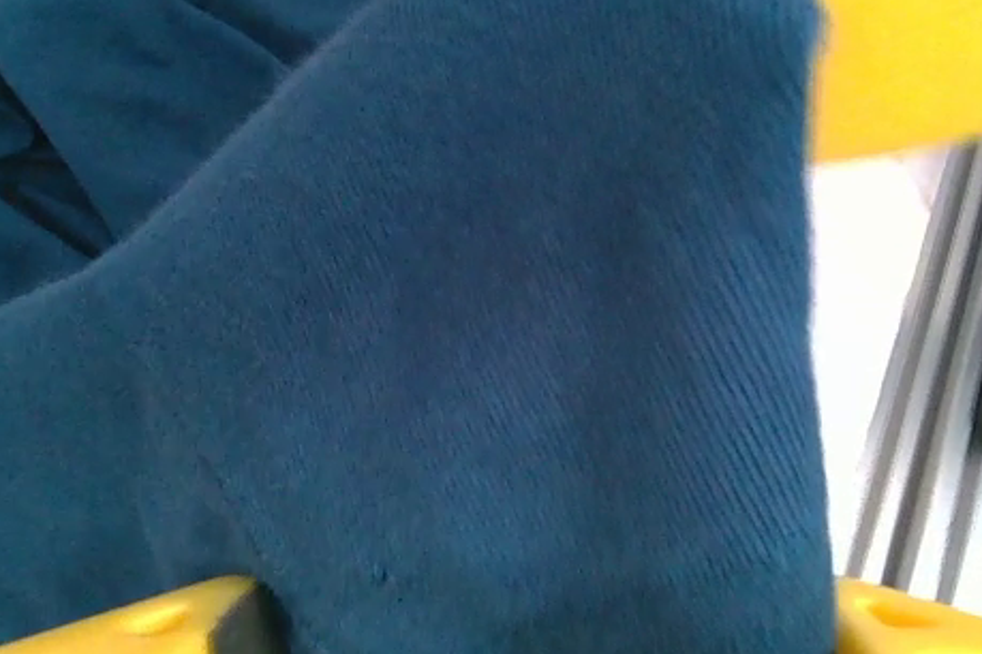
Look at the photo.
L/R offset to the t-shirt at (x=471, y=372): 0.5 cm left
